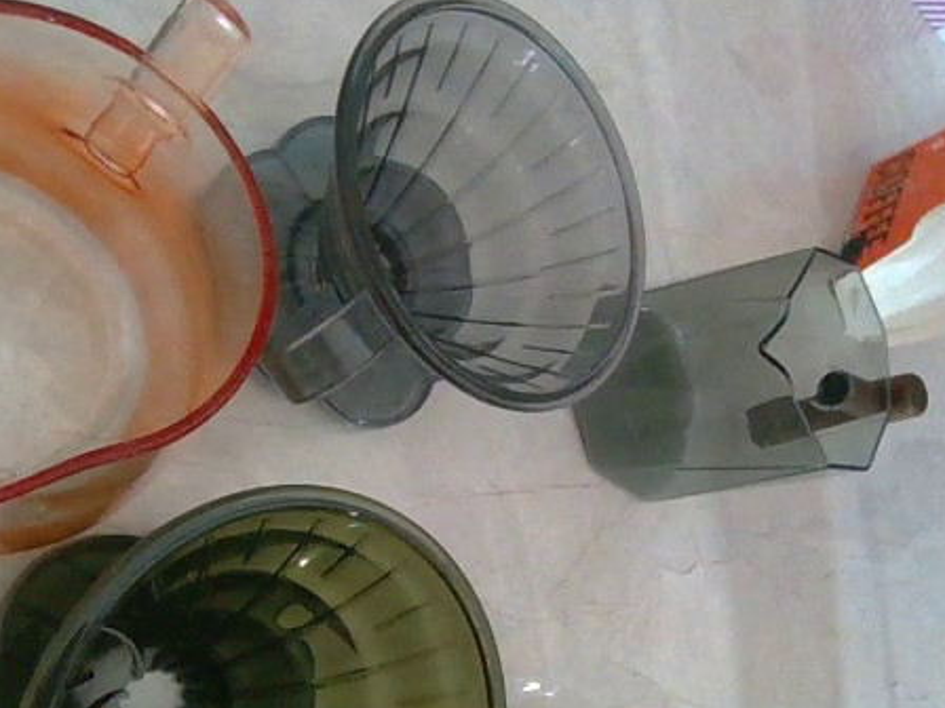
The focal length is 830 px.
Operator: Which is farther out, the grey mug or the orange jug?
Robot: the grey mug
Operator: width of the grey mug, in inches?
Robot: 3.1 in
Operator: Could you figure out which of the grey dripper at (490,182) and the dark dripper at (271,687) is farther away?
Robot: the grey dripper
Operator: Estimate the distance that separates the dark dripper at (271,687) and the orange jug at (5,287). Measure in inches.
Robot: 4.8 in
Operator: From end to end, how long is the grey mug, in inches?
Robot: 4.9 in
